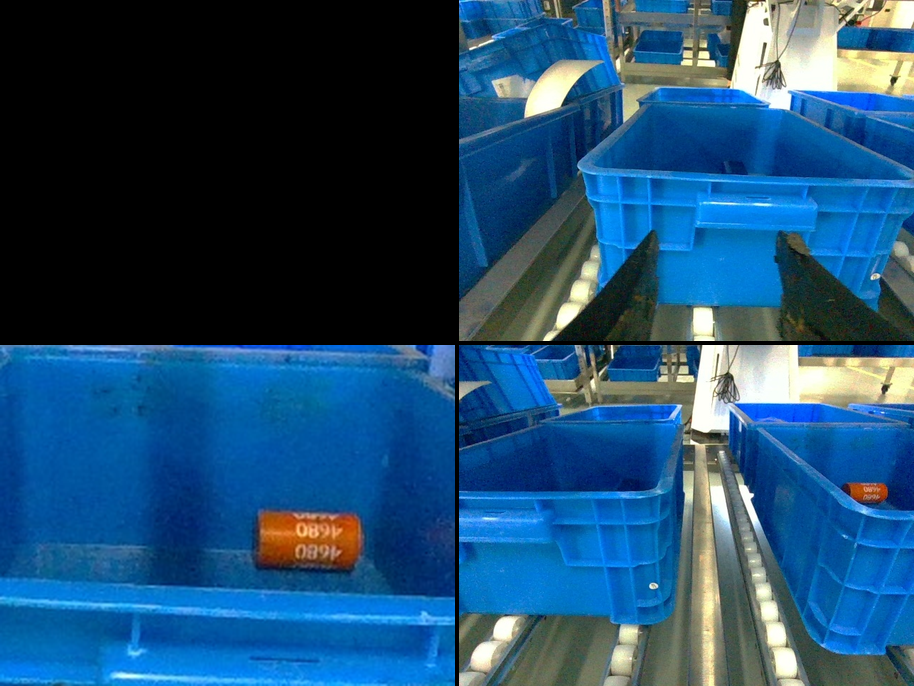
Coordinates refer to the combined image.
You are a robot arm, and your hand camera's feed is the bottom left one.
Question: How much does the orange cap at (x=308, y=537) measure along its longest side? Use mm. Number only.
Answer: 80

Question: From this photo, how wide is the orange cap at (x=308, y=537)? Use mm. Number only.
Answer: 42

Question: Is the blue bin at (x=142, y=627) or the orange cap at (x=308, y=537) the nearer one?
Answer: blue bin

